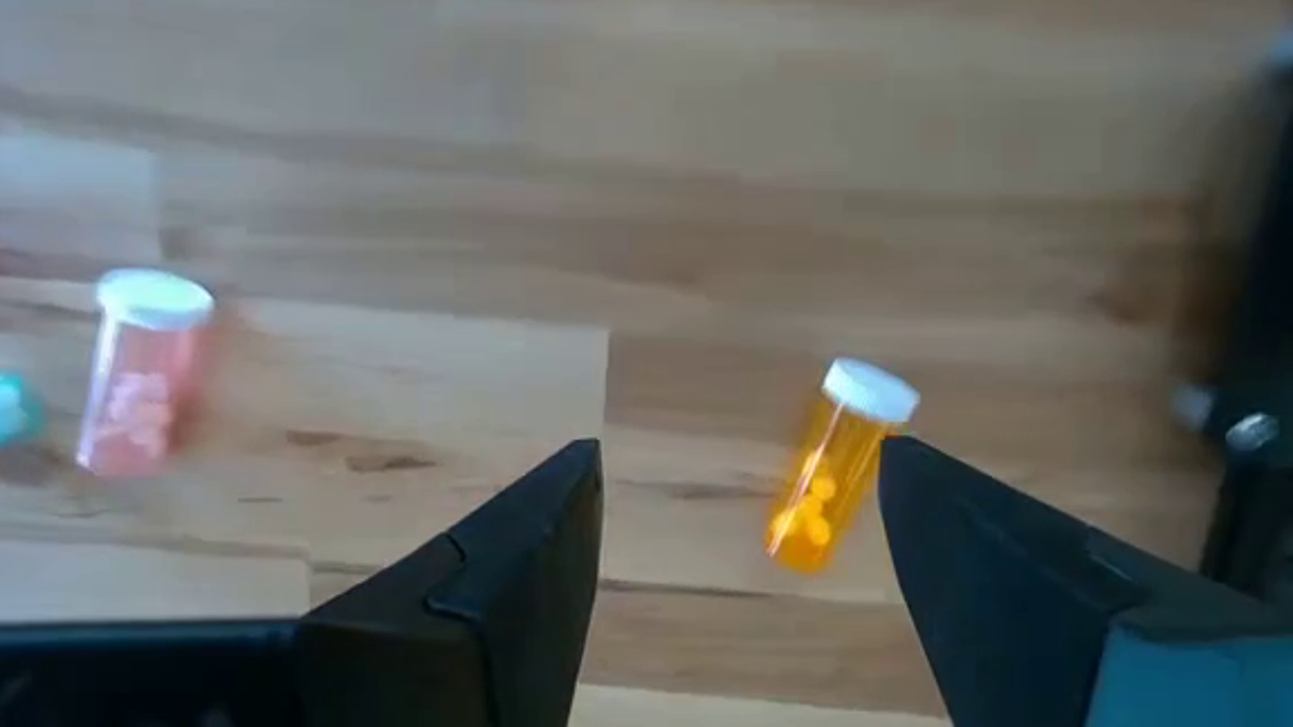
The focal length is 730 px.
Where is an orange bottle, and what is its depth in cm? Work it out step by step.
Position in the image: (838, 465)
Endpoints: (783, 566), (882, 369)
Apparent span = sqrt((882 - 783)**2 + (566 - 369)**2) = 220 px
Actual span ~ 7.3 cm
Distance = focal length * actual span / apparent span = 730 * 7.3 / 220 = 24.2 cm
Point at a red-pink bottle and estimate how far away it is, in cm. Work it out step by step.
Position in the image: (138, 375)
Endpoints: (92, 368), (197, 380)
Apparent span = sqrt((197 - 92)**2 + (380 - 368)**2) = 106 px
Actual span ~ 3.6 cm
Distance = focal length * actual span / apparent span = 730 * 3.6 / 106 = 24.8 cm
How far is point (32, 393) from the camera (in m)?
0.243
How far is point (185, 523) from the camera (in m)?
0.253
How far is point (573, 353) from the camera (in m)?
0.235
